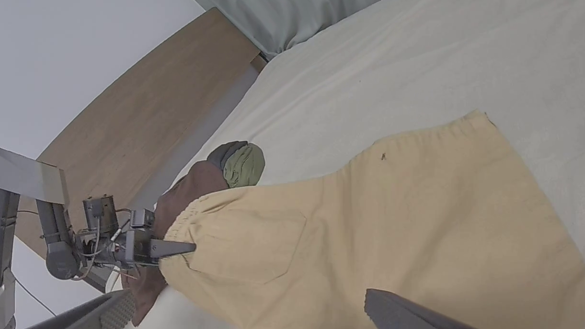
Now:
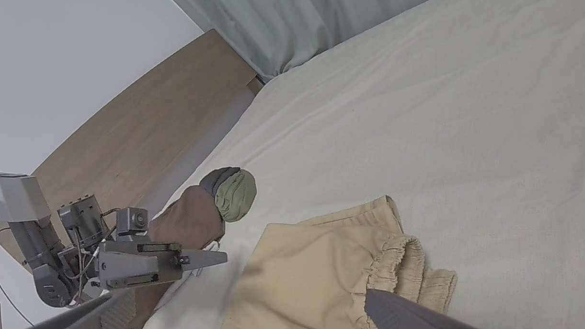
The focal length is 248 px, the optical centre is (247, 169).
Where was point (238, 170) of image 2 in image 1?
[245, 143]
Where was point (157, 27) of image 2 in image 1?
[158, 7]
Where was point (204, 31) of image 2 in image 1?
[206, 10]
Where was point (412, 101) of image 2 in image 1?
[420, 70]
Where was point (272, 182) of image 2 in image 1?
[281, 153]
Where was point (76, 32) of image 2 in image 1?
[76, 15]
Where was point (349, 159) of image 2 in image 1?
[358, 127]
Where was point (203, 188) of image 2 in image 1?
[211, 163]
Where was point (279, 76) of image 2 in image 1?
[283, 53]
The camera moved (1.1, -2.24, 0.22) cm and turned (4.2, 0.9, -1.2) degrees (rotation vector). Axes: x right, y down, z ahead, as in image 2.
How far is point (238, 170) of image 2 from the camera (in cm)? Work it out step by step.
In image 1: (245, 143)
Lens distortion: small
Without the rotation = (245, 143) rotated by (-4.2, -0.9, 1.2) degrees = (241, 161)
Shift in y = 161 − 170 = -9 px, too small to triangulate
Depth ≈ 67.1 cm
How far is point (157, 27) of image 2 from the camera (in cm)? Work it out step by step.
In image 1: (158, 7)
Lens distortion: too large to triangulate
Depth ≈ 122.5 cm
